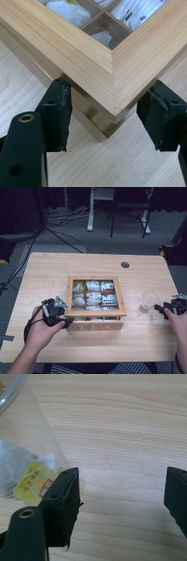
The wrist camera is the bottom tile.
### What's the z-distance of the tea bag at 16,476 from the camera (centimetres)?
roughly 11.8 centimetres

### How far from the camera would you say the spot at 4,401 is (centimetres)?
roughly 22.8 centimetres

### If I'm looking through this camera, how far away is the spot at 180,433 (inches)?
roughly 5.7 inches

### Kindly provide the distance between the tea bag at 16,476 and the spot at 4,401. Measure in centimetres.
roughly 15.6 centimetres

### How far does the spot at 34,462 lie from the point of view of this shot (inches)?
roughly 4.9 inches

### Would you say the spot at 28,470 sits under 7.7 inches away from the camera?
yes

